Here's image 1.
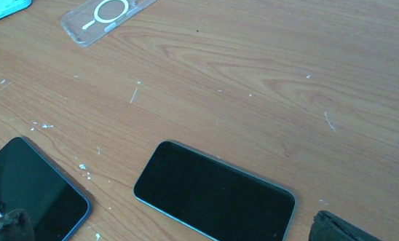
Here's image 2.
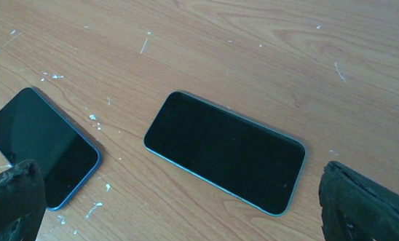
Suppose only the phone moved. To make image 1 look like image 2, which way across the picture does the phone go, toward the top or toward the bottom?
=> toward the top
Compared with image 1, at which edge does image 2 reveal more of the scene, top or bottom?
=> bottom
